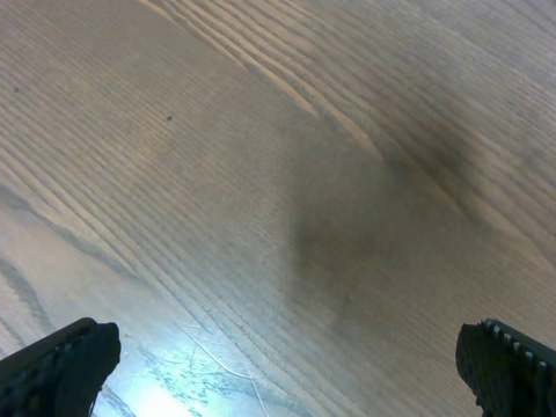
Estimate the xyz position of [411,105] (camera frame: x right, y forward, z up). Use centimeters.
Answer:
(11.1, 30.7, 8.5)

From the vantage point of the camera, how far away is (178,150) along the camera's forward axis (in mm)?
300

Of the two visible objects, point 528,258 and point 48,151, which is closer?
point 528,258

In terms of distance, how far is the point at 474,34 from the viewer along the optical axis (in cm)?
32.4

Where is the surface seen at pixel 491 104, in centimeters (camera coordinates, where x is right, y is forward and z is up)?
(17.9, 30.7, 8.7)

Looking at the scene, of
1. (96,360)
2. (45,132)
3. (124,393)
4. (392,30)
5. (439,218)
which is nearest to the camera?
(96,360)

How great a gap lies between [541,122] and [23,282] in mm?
423

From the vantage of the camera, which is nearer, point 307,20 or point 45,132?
point 45,132

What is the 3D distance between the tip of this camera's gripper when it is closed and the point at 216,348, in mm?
185

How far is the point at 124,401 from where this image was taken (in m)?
0.256

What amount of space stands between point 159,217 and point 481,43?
1.014 feet

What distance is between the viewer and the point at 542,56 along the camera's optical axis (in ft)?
1.043

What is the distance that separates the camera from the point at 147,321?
26.9 cm

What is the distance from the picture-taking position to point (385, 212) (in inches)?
11.23

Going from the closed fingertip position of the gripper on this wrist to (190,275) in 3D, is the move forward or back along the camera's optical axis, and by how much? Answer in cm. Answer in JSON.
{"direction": "forward", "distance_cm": 18.1}

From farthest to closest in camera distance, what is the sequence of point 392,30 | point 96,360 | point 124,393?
point 392,30 → point 124,393 → point 96,360

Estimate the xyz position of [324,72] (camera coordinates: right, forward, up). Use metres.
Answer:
(0.040, 0.316, 0.115)

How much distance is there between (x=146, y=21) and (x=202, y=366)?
0.288m

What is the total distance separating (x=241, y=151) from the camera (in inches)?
11.78

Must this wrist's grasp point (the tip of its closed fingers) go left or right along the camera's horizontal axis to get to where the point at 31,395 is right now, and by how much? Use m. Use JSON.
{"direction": "left", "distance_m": 0.049}

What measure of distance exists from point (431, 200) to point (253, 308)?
158 mm

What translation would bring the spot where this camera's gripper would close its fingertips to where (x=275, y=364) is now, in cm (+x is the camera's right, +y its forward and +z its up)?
(-0.4, 16.5, -7.4)

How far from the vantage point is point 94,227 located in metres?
0.286

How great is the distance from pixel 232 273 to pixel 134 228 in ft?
0.267

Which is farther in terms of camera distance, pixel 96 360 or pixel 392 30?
pixel 392 30

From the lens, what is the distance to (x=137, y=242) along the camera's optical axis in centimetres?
28.2

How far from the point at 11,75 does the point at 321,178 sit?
0.273 meters
